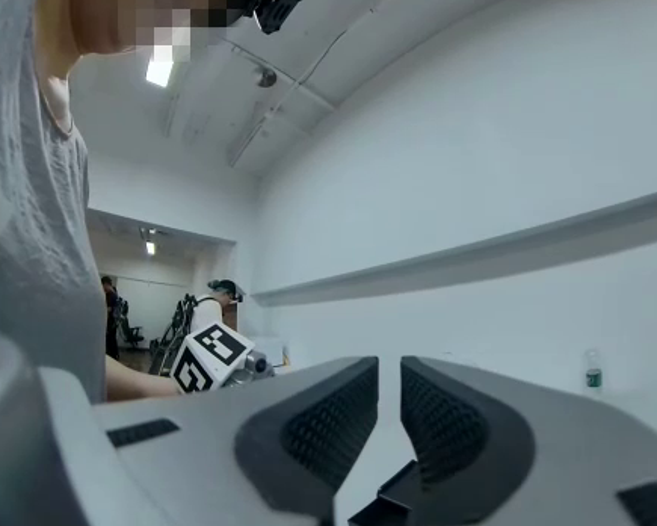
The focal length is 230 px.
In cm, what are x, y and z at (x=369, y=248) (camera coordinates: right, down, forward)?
(23.4, -8.3, 130.9)

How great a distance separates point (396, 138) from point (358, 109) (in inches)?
23.71

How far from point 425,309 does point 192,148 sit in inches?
123.65

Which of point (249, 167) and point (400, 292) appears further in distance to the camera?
point (249, 167)

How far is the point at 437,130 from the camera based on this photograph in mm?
1013

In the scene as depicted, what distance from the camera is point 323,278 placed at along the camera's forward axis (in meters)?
1.637

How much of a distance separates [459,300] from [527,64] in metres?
1.281

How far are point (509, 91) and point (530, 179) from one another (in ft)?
1.670

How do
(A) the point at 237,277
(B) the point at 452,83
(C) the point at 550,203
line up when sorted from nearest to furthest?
(C) the point at 550,203
(B) the point at 452,83
(A) the point at 237,277

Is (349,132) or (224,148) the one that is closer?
(349,132)

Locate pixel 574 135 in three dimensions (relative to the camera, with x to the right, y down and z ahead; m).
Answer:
(0.946, -0.499, 0.487)

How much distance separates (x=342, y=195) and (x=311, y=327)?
3.494 feet

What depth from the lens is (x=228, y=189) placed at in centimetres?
280.6

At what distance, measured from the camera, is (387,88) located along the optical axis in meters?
1.360

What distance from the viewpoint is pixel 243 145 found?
2447 millimetres

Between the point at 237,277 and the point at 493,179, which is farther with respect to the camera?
the point at 237,277

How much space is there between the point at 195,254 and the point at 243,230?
15.043 feet

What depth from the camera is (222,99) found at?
201.9cm

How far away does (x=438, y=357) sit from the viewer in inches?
40.37

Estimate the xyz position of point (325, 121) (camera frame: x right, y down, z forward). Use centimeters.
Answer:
(-7.4, -132.8, 195.0)

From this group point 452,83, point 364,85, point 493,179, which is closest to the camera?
point 493,179

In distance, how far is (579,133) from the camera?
471 millimetres

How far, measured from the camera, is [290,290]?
217.6 centimetres
